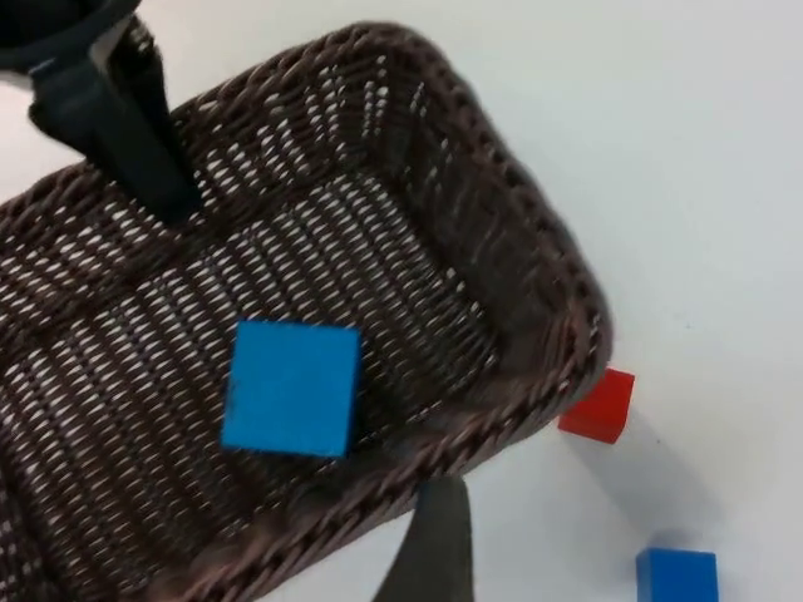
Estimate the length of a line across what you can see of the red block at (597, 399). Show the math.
True size ≈ 3.8 cm
Edges: (587, 438), (607, 368)
Apparent size = √((607 - 587)² + (438 - 368)²) = 73 px
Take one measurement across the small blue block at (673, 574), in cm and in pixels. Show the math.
True size ≈ 3.4 cm
Edges: (636, 574), (717, 574)
Apparent size = 717 - 636 = 81 px
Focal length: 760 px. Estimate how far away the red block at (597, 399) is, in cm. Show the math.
Depth = focal length × true size / apparent size = 760 × 3.8 / 73 = 39.6 cm
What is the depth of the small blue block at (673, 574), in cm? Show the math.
Depth = focal length × true size / apparent size = 760 × 3.4 / 81 = 31.9 cm
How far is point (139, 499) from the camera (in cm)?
38.0
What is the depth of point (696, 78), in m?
0.498
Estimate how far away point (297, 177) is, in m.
0.419
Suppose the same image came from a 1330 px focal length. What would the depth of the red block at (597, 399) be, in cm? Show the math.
Depth = focal length × true size / apparent size = 1330 × 3.8 / 73 = 69.2 cm
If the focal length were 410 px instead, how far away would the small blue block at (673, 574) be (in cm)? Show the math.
Depth = focal length × true size / apparent size = 410 × 3.4 / 81 = 17.2 cm
